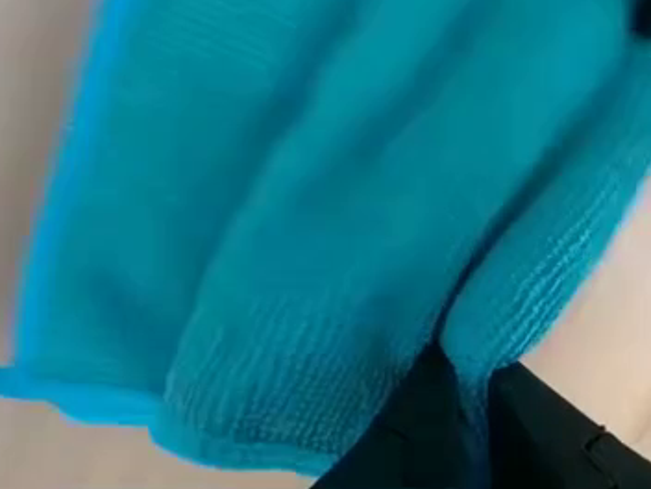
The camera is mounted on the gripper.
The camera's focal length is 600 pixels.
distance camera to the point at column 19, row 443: 11.3 centimeters
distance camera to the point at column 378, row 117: 11.6 centimeters
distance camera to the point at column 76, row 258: 10.9 centimeters
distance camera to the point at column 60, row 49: 9.9 centimeters
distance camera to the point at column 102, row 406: 11.5 centimeters
